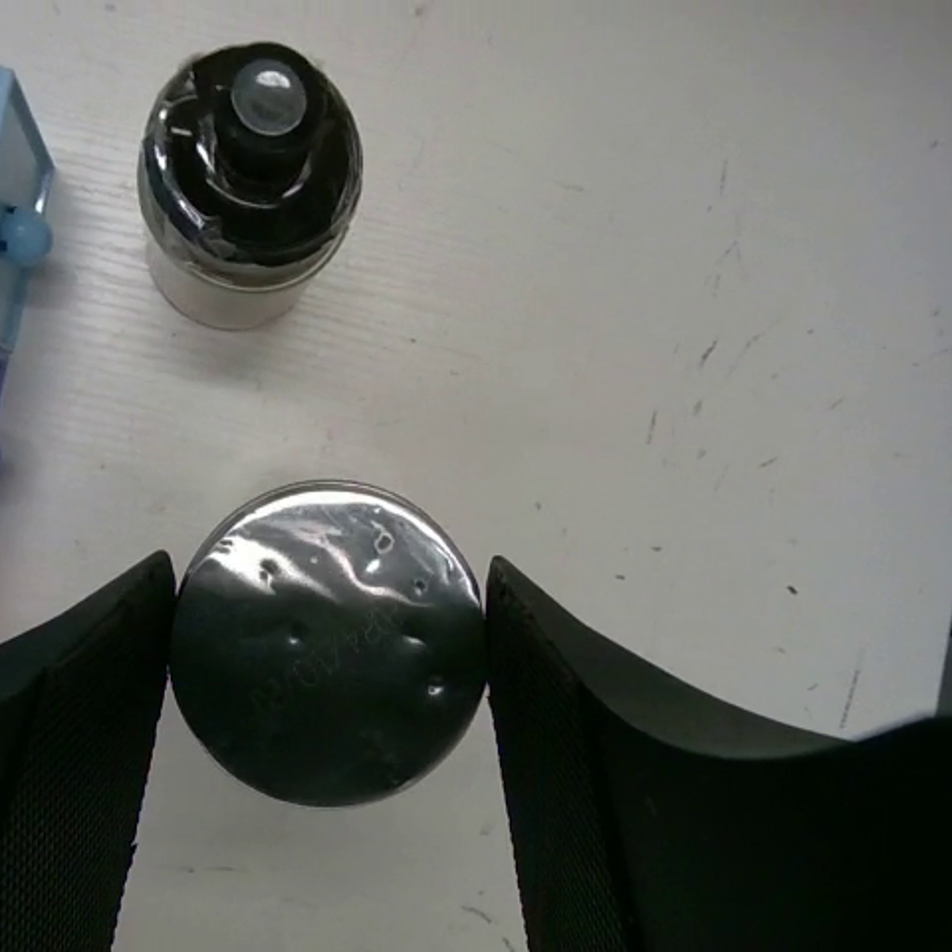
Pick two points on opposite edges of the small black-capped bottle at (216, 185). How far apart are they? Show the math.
Physical size ≈ 5.9 cm
Opposite edges: (139, 185), (359, 185)
Apparent size = 359 − 139 = 220 px
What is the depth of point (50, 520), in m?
0.30
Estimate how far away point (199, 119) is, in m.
0.19
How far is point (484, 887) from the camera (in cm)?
34.3
